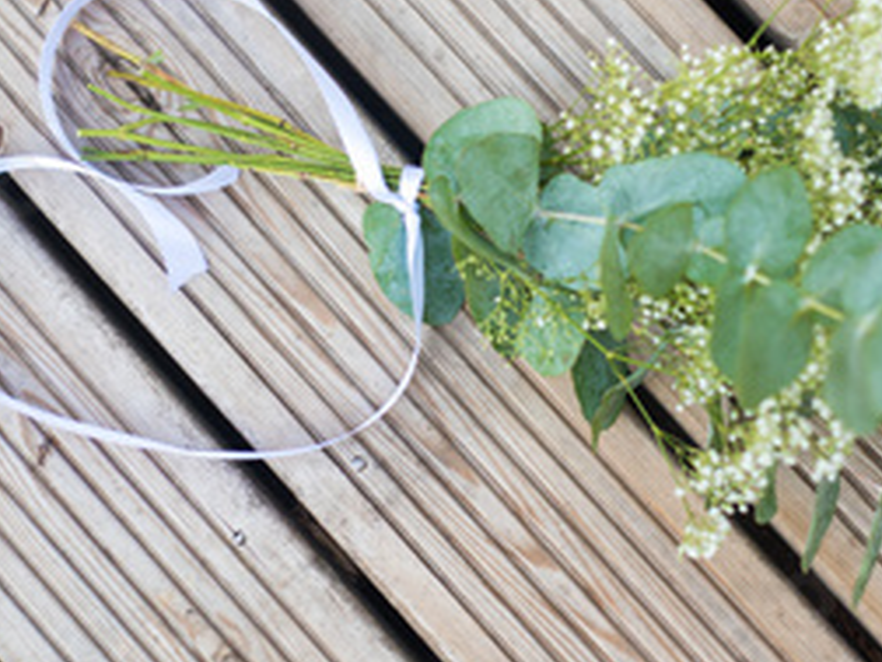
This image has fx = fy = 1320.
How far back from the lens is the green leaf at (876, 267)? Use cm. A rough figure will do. about 45 cm
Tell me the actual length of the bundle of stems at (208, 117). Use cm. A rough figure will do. about 15 cm
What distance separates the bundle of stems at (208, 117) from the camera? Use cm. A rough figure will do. about 65 cm
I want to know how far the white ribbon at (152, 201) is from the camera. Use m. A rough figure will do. about 0.63 m
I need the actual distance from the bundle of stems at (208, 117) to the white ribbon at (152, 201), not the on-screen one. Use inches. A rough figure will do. about 2 in
